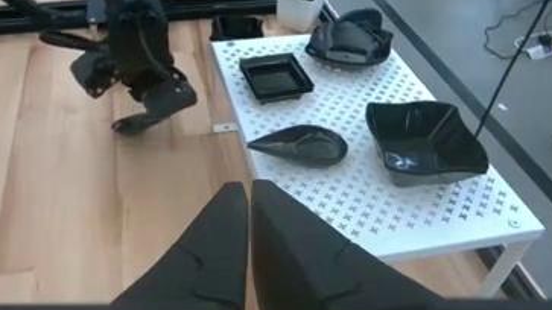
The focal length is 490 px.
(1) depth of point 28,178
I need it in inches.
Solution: 22.8 inches
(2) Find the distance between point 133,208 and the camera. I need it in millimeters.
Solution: 569 millimeters
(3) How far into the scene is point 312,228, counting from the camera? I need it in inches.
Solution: 3.2 inches
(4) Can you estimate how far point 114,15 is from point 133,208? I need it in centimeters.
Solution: 23.5 centimeters
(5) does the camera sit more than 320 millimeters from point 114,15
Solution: yes
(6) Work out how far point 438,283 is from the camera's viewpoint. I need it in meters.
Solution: 0.551 meters
